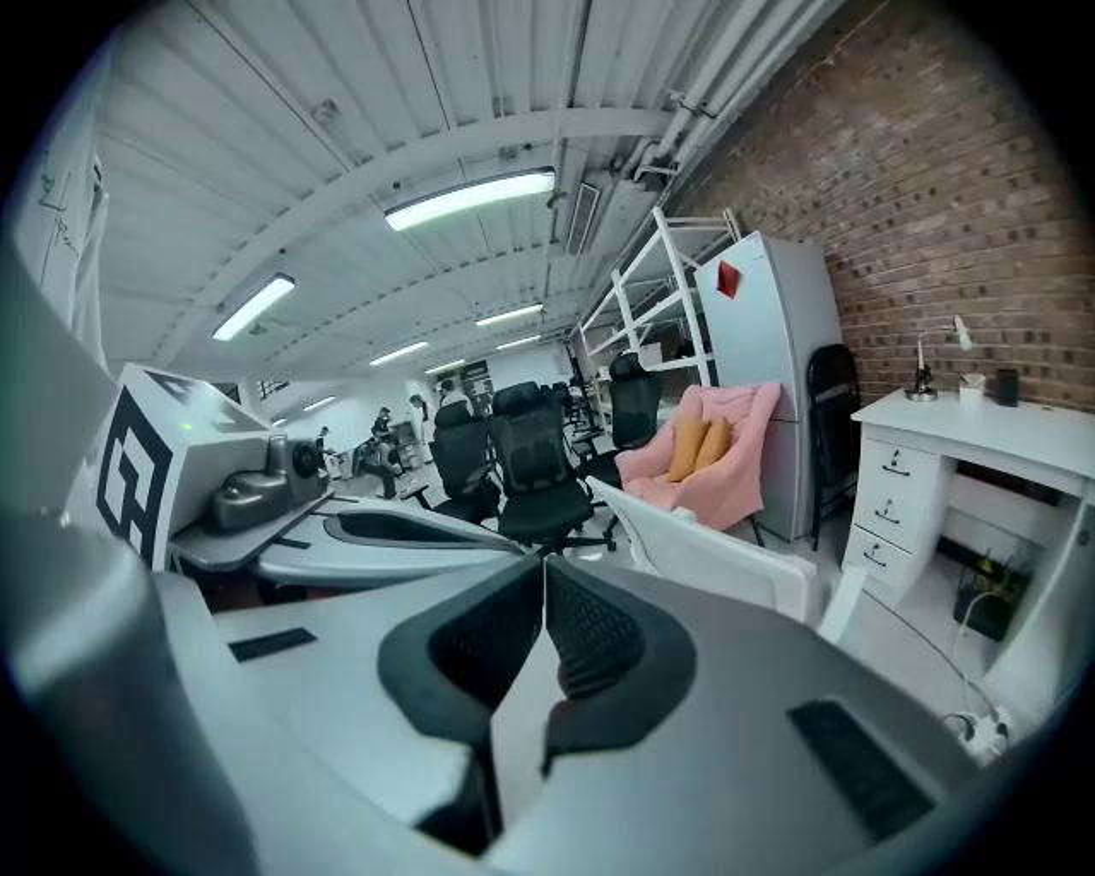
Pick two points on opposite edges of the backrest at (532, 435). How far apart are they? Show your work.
Physical size ≈ 44.0 cm
Edge pixels: (495, 445), (562, 428)
Size in the image = sqrt((562 - 495)^2 + (445 - 428)^2) = 69 px
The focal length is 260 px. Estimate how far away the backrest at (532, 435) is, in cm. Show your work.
Distance = focal length * physical size / size in the image = 260 * 44.0 / 69 = 165.8 cm
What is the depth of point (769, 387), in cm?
94.6
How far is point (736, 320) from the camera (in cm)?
106.7
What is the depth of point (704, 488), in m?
0.901
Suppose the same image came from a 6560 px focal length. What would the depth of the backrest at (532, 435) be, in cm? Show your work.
Distance = focal length * physical size / size in the image = 6560 * 44.0 / 69 = 4183.2 cm
